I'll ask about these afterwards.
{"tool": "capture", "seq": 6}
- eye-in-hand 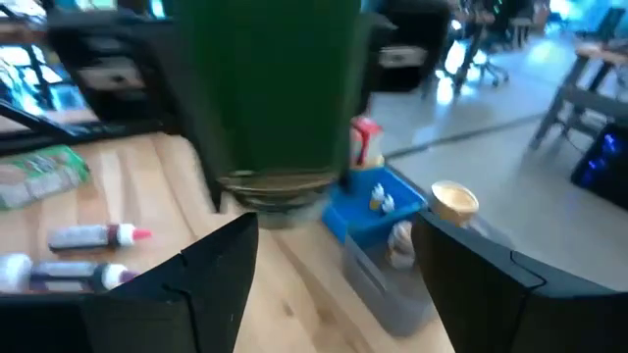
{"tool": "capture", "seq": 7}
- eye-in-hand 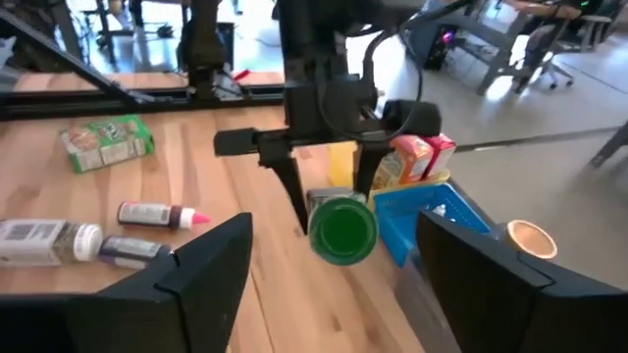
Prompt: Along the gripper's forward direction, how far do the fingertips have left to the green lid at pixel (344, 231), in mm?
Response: About 82mm

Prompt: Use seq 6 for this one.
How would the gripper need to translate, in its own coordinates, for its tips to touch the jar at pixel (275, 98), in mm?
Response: 20mm left, 45mm up, 10mm back

